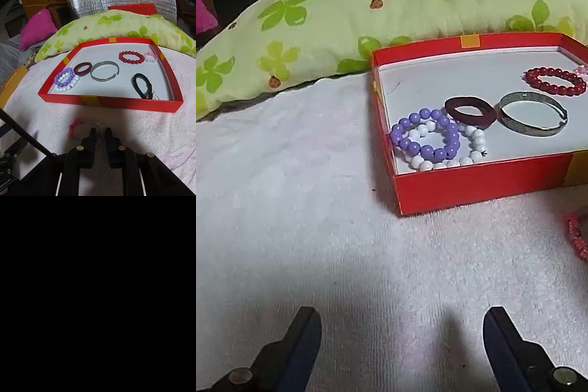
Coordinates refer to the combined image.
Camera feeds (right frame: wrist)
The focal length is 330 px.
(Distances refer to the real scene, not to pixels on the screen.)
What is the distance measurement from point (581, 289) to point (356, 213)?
5.84 inches

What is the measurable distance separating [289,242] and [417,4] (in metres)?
0.349

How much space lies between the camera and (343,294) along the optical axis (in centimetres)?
17.2

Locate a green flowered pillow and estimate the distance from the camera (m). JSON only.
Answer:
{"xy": [399, 5], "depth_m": 0.382}

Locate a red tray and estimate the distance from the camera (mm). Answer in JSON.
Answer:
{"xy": [532, 180], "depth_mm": 194}

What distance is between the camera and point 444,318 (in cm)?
15.3

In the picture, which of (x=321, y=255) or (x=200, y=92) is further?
(x=200, y=92)

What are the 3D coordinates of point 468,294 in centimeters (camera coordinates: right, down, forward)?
(4.0, 5.1, 15.9)

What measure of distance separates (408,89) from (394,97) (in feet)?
0.074

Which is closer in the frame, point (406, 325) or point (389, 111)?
point (406, 325)

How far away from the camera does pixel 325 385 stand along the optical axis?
13.5cm

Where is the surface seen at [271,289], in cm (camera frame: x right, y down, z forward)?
(-7.4, 5.6, 18.2)

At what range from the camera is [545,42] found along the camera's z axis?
38.0cm

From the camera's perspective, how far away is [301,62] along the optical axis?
400 mm

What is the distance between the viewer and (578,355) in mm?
122

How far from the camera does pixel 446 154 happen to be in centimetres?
23.3

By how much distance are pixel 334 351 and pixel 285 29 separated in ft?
1.362

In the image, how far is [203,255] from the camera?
21.3 cm

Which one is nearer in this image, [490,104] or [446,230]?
[446,230]
